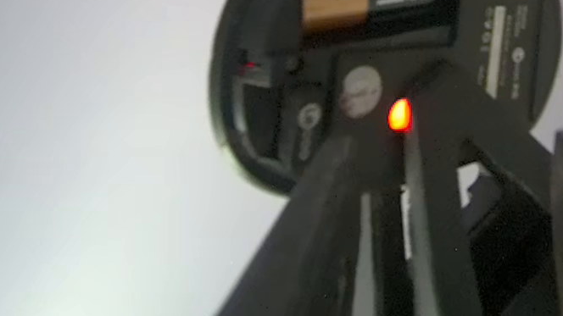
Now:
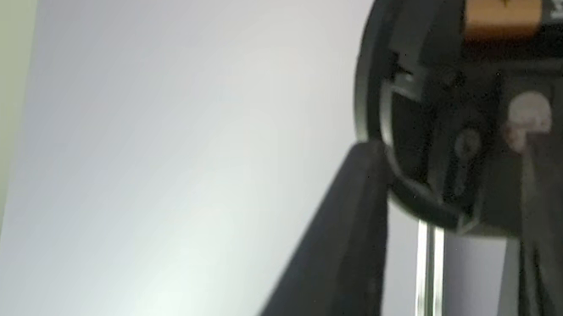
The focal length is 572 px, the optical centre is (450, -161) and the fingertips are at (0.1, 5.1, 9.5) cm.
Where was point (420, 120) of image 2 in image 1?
[270, 103]
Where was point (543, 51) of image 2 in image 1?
[371, 33]
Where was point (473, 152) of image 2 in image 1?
[315, 122]
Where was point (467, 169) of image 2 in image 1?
[310, 137]
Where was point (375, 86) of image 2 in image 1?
[227, 82]
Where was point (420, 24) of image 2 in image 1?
[264, 23]
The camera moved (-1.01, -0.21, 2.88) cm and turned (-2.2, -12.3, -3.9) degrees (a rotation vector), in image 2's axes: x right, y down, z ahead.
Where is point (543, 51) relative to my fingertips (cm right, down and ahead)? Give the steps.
In image 1: (371, 33)
Lens distortion: small
Corrected for the turn = (371, 33) rotated by (2.2, 12.3, 3.9) degrees = (482, 6)
Shift in x = 482 - 543 = -61 px
Pixels from centre = 482 - 450 = 32 px
Depth = (focal length · move right - pixels from centre · move ahead) / shift = (572 · (-1.01) - 32 · 2.88) / (-61) = (-577.72 - 92.16) / (-61) = -669.88 / (-61) = 11.0 cm
Right of the camera ≈ 1.8 cm
Down from the camera ≈ 3.8 cm
From the fingertips = (right, down, depth) - fingertips = (1.8, 3.8, 11.0) - (0.1, 5.1, 9.5) = (1.7, -1.3, 1.5) cm
Would the fingertips close on that exact spot? no
